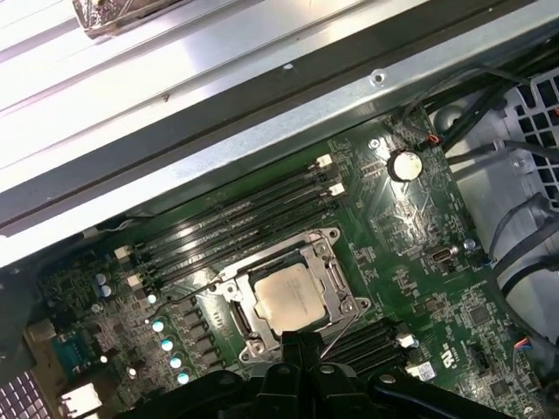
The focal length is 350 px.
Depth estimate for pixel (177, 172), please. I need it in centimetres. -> 9.7cm.
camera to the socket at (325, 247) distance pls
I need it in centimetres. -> 24.5cm.
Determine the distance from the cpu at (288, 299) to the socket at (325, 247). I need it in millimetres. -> 45mm.
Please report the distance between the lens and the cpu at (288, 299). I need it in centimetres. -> 24.4cm.
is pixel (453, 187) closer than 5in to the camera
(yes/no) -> No.
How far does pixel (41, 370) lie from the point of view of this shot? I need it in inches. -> 8.8in.
